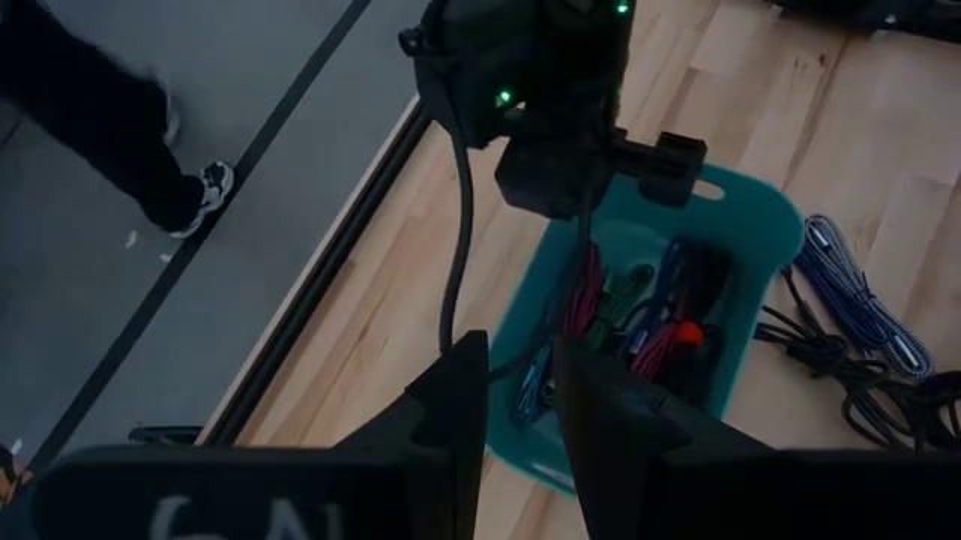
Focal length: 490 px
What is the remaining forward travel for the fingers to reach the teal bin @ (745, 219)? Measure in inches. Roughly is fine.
12 inches
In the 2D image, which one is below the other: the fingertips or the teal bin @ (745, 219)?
the fingertips
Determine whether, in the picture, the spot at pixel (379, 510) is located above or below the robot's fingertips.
below
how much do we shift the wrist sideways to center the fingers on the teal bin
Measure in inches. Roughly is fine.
right 8 inches
